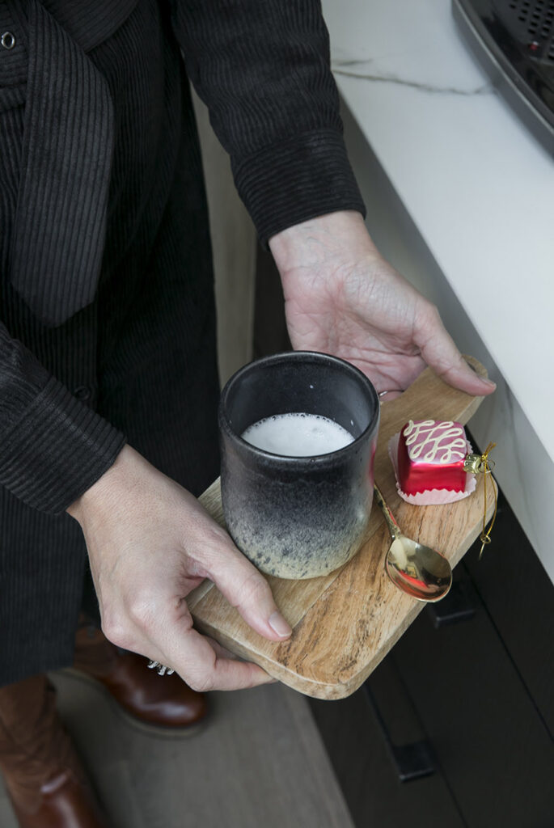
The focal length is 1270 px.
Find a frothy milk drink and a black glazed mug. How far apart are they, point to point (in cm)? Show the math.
Frothy milk drink: at (298, 435), depth ≈ 61.7 cm
Black glazed mug: at (298, 487), depth ≈ 56.0 cm
Offset across the image ≈ 2.2 cm
Depth offset = 61.7 - 56.0 = 5.7 cm
Distance = √(offset across the image² + depth offset²) = √(2.2² + 5.7²) = 6.1 cm
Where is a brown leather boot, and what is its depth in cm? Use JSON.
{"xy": [138, 686], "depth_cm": 119.9}
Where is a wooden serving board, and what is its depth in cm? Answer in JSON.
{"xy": [361, 585], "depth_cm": 60.9}
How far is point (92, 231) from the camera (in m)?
0.691
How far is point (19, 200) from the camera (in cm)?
67.3
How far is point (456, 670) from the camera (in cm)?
78.7
